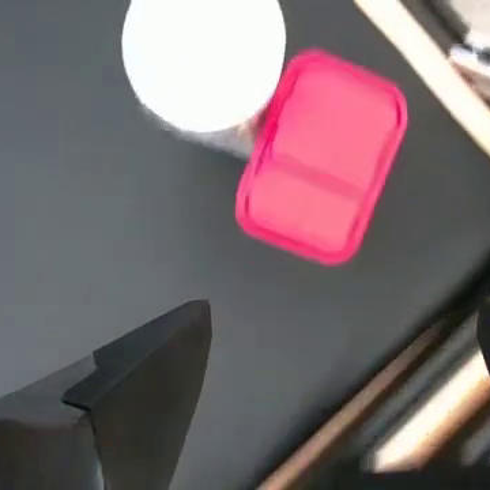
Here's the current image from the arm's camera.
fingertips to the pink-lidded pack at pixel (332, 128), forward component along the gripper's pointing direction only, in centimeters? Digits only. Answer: 6.0
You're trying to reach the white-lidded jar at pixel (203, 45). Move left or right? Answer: left
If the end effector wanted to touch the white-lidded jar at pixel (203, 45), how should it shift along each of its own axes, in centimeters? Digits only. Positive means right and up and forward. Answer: -3.8, 6.7, 4.2
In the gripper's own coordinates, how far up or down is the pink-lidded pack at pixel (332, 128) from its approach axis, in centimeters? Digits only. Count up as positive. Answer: 4.3
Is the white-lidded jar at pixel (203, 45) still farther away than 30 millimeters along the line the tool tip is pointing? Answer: yes
